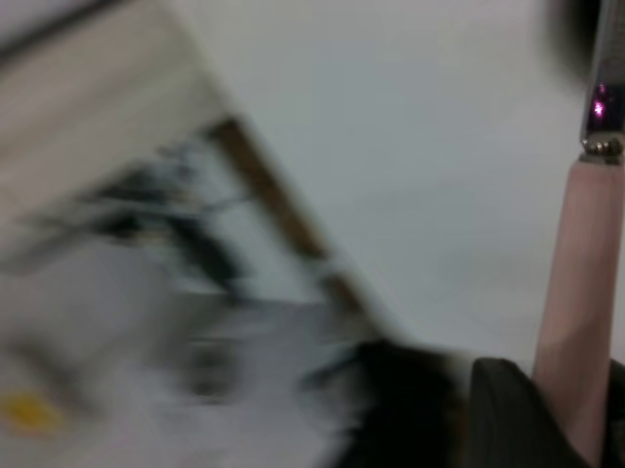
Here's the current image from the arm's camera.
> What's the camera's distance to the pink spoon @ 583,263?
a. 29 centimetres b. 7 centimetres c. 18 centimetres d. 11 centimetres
d
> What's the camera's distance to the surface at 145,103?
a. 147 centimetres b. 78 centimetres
b
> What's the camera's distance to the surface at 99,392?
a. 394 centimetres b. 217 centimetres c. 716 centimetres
b
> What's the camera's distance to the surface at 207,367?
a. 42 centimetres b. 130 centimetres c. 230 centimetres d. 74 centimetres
c
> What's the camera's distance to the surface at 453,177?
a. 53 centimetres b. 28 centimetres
a
